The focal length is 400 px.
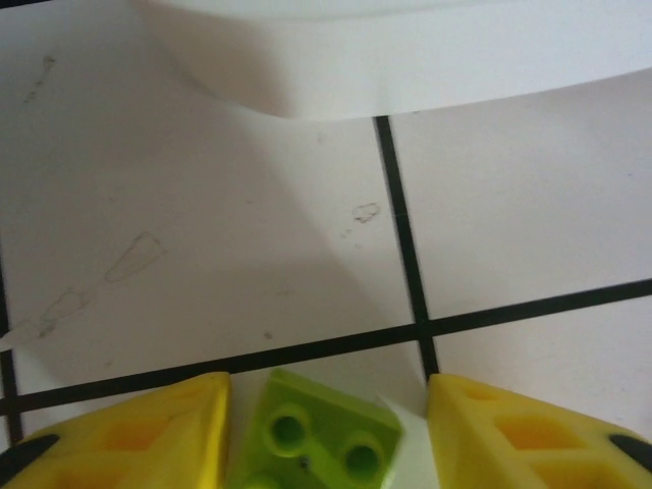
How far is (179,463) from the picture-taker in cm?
6.0

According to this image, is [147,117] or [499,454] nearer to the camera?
[499,454]

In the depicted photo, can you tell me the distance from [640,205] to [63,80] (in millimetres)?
146

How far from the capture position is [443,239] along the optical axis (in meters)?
0.097

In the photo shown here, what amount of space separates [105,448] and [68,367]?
39 millimetres

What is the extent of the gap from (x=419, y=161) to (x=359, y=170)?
0.015 metres

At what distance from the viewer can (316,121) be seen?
99 mm

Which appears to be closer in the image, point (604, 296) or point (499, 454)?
point (499, 454)

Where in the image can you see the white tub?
(408, 52)

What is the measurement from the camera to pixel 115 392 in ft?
0.312

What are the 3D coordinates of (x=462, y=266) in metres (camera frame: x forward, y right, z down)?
(0.096, 0.033, 0.005)

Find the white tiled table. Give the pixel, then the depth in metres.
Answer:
(184,225), 0.097 metres

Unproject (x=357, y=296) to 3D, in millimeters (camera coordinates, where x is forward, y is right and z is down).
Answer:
(96, 8, 12)

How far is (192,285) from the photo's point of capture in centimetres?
9.6

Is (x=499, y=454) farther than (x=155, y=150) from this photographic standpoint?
No

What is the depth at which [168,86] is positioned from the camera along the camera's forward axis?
3.92 inches

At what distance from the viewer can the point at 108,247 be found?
9.7 centimetres

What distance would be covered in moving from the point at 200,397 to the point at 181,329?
2.3 cm

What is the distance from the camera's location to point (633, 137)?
9.8 cm
